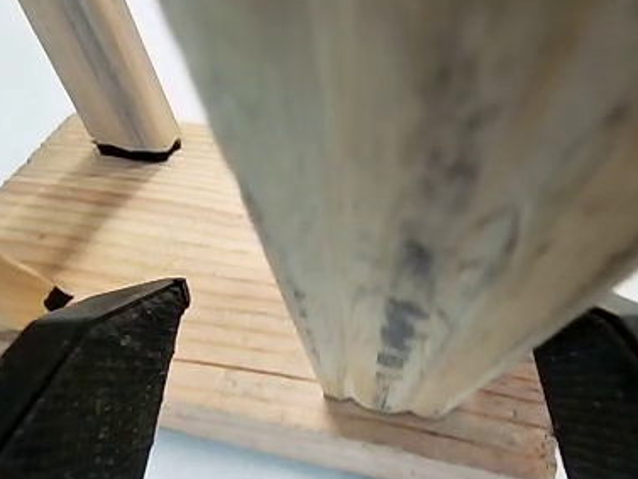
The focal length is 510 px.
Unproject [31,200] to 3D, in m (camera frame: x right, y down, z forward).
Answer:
(-0.128, -0.017, 0.234)

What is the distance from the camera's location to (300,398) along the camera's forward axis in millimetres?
147

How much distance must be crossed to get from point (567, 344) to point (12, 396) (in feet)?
0.24

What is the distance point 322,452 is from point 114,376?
9.0 centimetres

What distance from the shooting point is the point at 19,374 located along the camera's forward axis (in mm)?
62

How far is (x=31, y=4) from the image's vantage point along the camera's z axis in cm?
20.1

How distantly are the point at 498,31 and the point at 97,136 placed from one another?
0.23 meters

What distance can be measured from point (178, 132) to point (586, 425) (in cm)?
21.9

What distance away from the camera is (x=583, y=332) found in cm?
7.2

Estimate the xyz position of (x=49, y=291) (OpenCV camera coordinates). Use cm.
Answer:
(-9.6, 1.9, 18.7)

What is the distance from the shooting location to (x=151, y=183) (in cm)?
23.3

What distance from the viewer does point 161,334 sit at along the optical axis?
0.300 ft

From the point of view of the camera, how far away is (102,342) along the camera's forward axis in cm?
7.2

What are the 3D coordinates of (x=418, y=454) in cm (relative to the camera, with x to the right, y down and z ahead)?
(2.7, 5.7, 13.4)

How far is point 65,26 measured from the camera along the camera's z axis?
20.4 centimetres

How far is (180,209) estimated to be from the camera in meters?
0.22
